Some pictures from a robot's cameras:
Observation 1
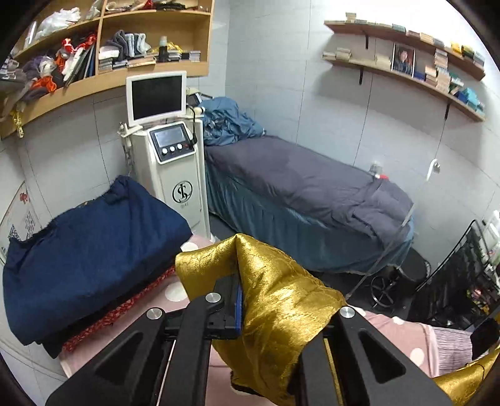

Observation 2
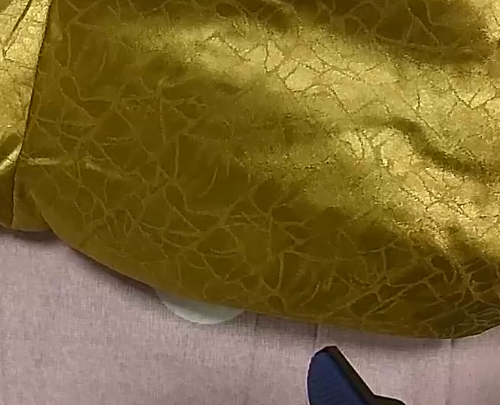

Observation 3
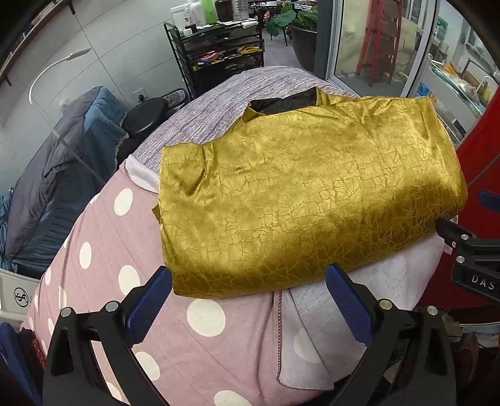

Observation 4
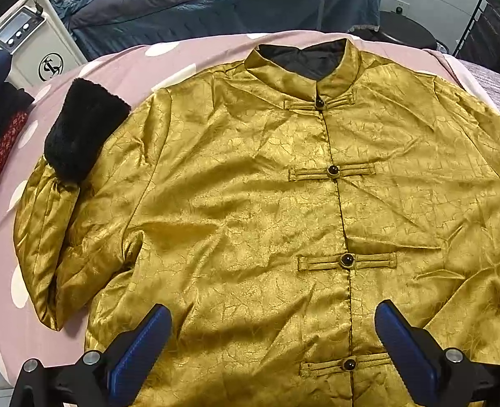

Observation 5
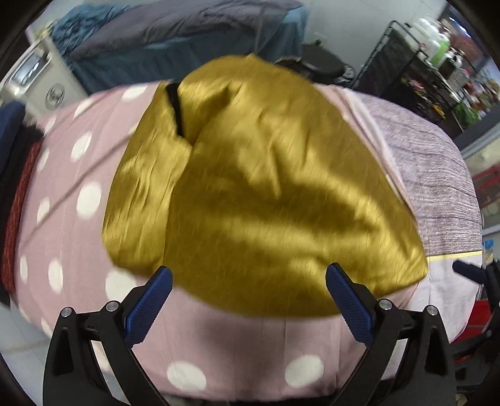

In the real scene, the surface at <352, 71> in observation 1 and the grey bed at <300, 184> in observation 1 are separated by 1.055m, point to point.
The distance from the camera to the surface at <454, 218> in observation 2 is 0.188m.
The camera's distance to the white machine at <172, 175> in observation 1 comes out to 1.079m.
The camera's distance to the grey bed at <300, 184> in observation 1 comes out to 1.069m.
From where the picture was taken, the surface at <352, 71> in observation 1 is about 1.043m away.
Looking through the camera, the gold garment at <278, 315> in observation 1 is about 0.067m away.
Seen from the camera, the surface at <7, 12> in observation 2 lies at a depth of 0.207m.
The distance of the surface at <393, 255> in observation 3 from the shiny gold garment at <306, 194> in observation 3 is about 0.206m.
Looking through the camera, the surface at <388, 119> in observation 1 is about 1.006m away.
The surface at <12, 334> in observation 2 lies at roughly 0.260m from the camera.
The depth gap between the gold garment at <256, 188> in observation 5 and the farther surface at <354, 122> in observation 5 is 0.184m.
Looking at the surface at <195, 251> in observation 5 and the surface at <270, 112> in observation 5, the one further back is the surface at <195, 251> in observation 5.
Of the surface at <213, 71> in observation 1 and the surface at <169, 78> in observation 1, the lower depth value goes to the surface at <169, 78> in observation 1.
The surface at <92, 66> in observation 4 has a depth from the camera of 0.475m.
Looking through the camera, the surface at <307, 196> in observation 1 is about 0.972m away.
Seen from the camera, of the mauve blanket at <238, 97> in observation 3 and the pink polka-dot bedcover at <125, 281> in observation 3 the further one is the mauve blanket.
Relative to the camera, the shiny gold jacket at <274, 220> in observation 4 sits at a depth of 0.232m.
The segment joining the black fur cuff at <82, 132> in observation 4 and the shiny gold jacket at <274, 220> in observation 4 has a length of 0.240m.
